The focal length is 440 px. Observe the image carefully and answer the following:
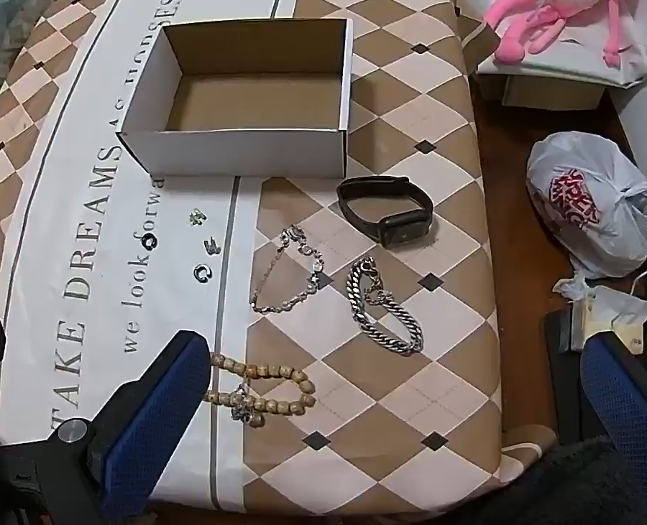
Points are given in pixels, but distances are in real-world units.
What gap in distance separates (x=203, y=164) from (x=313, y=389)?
19.8 centimetres

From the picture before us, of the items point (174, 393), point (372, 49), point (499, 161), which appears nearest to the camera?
point (174, 393)

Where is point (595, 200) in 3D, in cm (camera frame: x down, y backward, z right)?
(-9.2, -61.3, 43.6)

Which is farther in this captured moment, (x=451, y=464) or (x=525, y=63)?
(x=525, y=63)

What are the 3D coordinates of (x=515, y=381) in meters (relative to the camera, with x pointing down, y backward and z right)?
(0.221, -0.719, 0.331)

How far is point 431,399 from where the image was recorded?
307 mm

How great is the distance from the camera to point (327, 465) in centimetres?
29.8

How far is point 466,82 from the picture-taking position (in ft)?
1.288

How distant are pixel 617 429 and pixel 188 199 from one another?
354 millimetres

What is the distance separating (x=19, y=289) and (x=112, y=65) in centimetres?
26.1

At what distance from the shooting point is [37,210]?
376mm

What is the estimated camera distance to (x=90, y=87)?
420 mm

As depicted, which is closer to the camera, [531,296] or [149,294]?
[149,294]

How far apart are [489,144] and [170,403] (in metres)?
0.901

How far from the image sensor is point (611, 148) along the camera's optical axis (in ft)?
2.219

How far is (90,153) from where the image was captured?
1.285 ft

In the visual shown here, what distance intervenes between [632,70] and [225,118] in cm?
78.3

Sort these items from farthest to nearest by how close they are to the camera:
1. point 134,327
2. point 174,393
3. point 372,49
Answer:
point 372,49 → point 134,327 → point 174,393

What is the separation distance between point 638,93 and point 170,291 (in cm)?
90.4

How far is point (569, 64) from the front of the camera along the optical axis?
0.688 metres

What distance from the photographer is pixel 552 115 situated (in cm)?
86.8

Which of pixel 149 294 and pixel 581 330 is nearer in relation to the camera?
pixel 149 294

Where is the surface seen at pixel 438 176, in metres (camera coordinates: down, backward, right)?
(-0.072, -0.360, 0.096)
